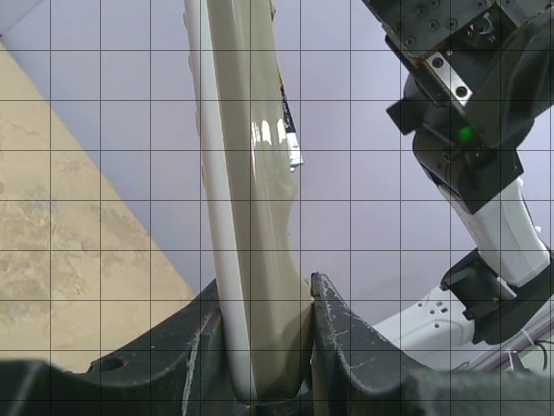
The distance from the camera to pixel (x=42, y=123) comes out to 28.1 inches.
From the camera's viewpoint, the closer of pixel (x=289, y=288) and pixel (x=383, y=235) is pixel (x=289, y=288).
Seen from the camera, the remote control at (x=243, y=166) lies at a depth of 4.1 inches.
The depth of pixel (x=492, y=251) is 17.2 inches.
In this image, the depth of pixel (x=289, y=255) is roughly 4.3 inches.
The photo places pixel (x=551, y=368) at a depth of 27.8 inches.
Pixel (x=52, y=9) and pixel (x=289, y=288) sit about 36.4 inches from each other.
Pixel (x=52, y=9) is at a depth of 32.7 inches.
